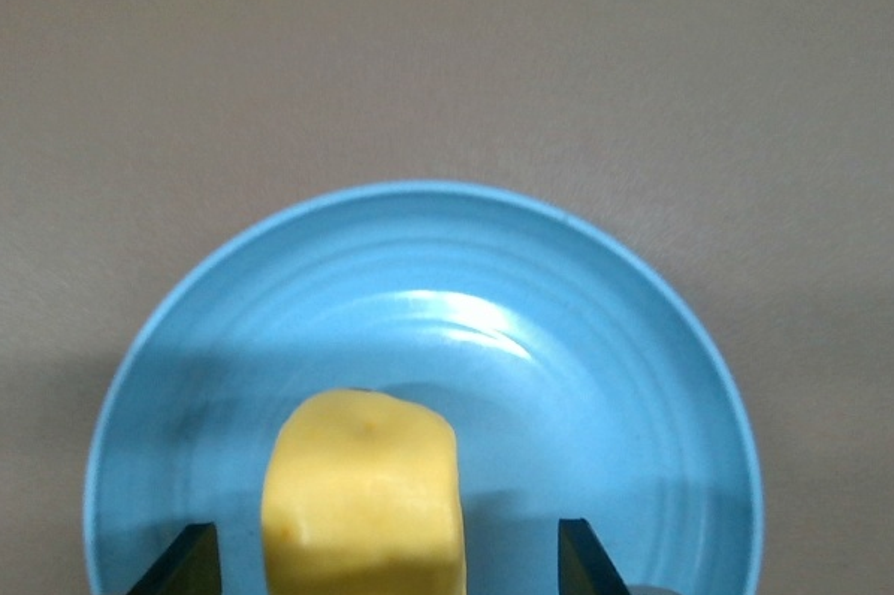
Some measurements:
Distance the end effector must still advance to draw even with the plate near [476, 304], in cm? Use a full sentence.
Projected onto the approach axis, the distance from the fingertips to the plate near [476, 304] comes to 2.9 cm.

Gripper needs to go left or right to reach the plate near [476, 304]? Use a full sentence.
With respect to the fingers, the plate near [476, 304] is located on the right.

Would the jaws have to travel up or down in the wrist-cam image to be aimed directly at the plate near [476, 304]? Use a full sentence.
In the camera picture, the jaws need to travel toward the plate near [476, 304] by going up.

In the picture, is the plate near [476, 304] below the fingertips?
No.

